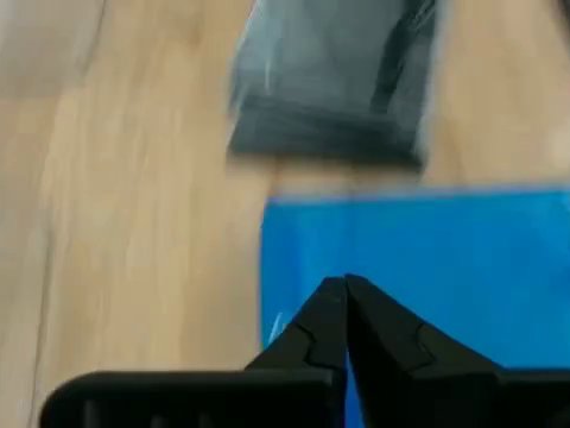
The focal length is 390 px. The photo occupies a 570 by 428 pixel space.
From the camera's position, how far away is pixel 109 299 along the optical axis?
211 millimetres

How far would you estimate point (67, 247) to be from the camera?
223 millimetres

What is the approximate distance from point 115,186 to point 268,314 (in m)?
0.127

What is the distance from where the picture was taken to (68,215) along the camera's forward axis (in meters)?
0.231

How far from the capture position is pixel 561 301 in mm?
180

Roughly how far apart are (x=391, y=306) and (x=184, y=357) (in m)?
0.148

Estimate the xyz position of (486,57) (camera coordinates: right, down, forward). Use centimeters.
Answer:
(14.9, -11.6, 27.7)

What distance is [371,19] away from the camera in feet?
0.888

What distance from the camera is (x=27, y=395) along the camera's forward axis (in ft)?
0.632

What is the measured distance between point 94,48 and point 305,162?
0.178 metres

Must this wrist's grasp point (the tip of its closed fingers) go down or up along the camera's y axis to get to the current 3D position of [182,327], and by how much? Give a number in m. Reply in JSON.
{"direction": "down", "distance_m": 0.039}

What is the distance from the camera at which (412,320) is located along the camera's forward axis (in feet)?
0.246

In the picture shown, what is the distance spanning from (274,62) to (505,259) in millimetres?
184

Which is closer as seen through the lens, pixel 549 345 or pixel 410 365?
pixel 410 365

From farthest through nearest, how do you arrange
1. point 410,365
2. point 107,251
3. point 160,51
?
point 160,51 > point 107,251 > point 410,365

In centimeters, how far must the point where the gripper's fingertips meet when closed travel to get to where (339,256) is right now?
8.0

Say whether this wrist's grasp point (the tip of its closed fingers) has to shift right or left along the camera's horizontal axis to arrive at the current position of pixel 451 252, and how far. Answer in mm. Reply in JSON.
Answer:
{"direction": "right", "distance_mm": 69}

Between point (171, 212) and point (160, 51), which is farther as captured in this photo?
point (160, 51)

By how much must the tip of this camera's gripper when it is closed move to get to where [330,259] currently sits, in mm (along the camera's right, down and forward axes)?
(7, 2, 79)

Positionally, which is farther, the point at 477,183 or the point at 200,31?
the point at 200,31

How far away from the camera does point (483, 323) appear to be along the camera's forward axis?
0.177 metres

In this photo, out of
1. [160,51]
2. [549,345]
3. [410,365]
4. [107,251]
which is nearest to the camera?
[410,365]

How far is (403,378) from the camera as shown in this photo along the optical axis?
59mm

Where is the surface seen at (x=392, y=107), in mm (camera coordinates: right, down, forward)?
(67, -66, 238)

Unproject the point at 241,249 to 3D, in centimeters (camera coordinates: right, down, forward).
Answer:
(-2.4, 2.0, 22.1)

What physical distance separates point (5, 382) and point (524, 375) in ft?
0.780
